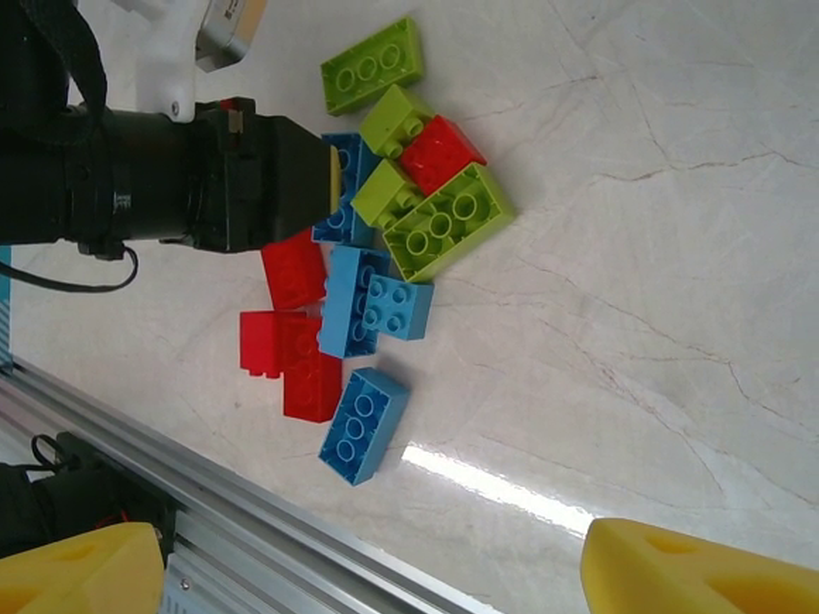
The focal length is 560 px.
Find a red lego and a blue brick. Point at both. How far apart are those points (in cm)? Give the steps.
Red lego: pixel (441, 151), depth: about 28.5 cm
Blue brick: pixel (372, 408), depth: about 32.0 cm
Gap in the image plane: about 14.1 cm
Depth gap = 32.0 - 28.5 = 3.5 cm
Straight-line distance = sqrt(gap in the image plane^2 + depth gap^2) = sqrt(14.1^2 + 3.5^2) = 14.5 cm
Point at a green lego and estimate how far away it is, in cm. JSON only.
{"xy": [387, 59], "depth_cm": 31.3}
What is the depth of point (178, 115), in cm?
24.3
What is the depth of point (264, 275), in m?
0.395
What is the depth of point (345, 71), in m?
0.327
